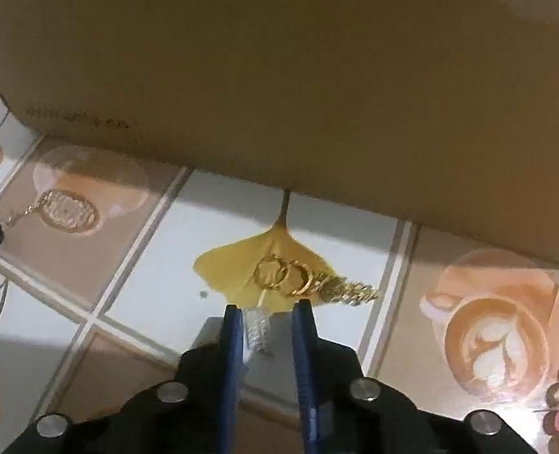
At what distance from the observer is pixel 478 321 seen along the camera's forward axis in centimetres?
13.6

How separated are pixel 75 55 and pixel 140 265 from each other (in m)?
0.09

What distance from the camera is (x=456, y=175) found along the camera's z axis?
129 mm

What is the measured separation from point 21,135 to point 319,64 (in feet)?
0.64

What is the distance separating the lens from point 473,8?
0.08 metres

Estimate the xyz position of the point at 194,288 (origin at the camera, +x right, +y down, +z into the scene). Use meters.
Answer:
(-0.033, 0.024, 0.149)

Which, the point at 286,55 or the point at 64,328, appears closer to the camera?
the point at 286,55

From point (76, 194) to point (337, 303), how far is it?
5.24 inches

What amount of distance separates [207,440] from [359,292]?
0.301 ft

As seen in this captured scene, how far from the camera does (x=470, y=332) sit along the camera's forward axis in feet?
0.44

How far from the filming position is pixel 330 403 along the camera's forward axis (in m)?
0.08

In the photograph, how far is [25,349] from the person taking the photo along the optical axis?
5.41 inches

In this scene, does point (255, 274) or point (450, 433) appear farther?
point (255, 274)

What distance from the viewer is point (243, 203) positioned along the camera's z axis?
0.17 m

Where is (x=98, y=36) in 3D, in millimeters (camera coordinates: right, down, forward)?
(-66, -71, 124)

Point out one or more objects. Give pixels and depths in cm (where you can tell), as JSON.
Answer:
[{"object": "small silver bar earring", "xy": [257, 331], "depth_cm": 14.0}, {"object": "chain", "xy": [301, 281]}, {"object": "open-topped box", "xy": [333, 85], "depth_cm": 11.5}]

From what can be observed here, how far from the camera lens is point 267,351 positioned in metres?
0.14
